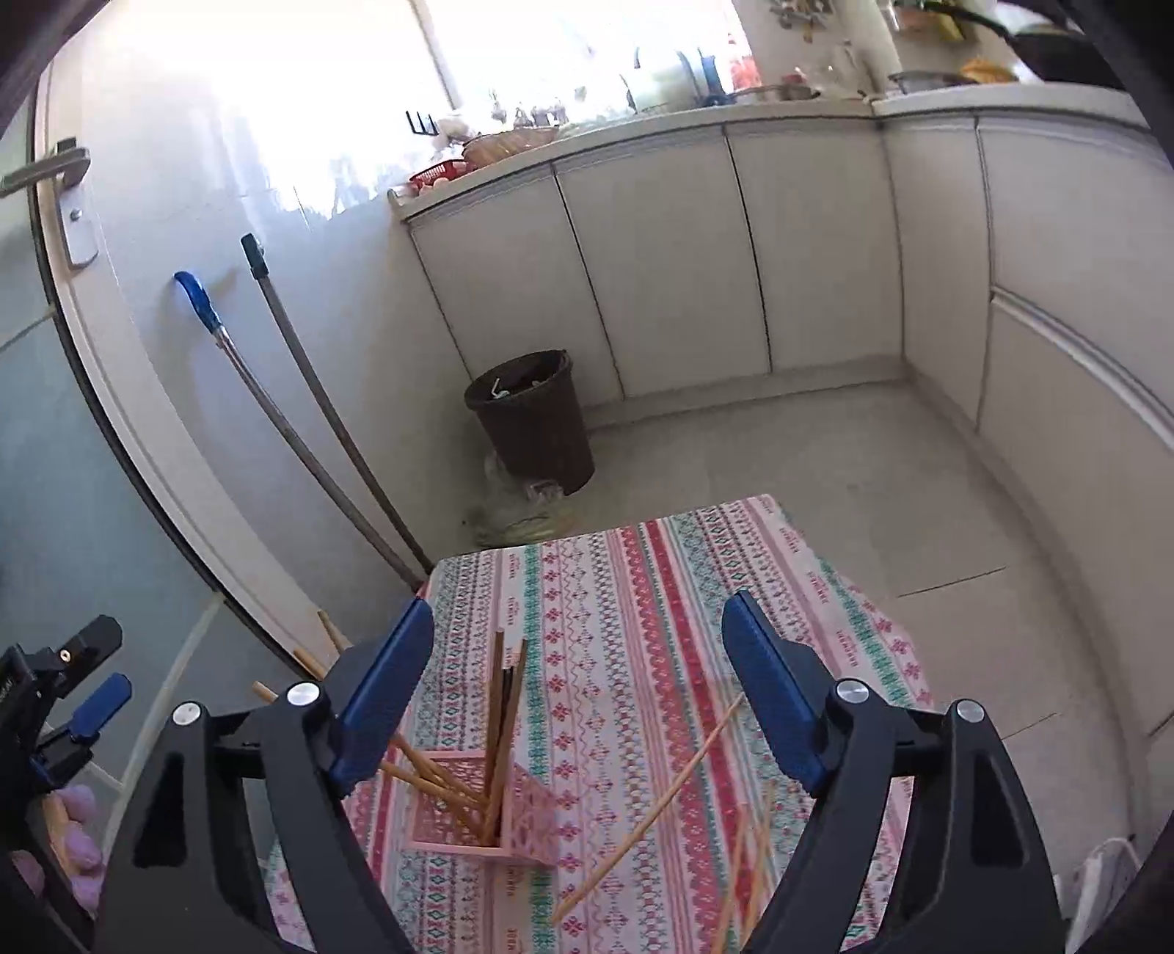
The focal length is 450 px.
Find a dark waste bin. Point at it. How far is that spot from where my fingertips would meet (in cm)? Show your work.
Where the fingertips would meet: at (583, 610), depth ≈ 12.9 cm
Dark waste bin: at (532, 422), depth ≈ 95.4 cm
Ahead = object depth − fingertip depth = 95.4 − 12.9 = 82.5 cm
Right of the fingertips ≈ -10.1 cm
Down from the fingertips ≈ -17.0 cm
Total distance = √(ahead² + right² + down²) = √(82.5² + (-10.1)² + (-17.0)²) = 84.8 cm
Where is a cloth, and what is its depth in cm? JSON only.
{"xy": [629, 677], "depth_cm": 37.7}
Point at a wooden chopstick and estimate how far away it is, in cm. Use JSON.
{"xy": [739, 836], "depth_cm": 23.7}
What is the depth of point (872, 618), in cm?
34.0
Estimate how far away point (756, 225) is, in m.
0.858
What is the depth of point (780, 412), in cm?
110.2
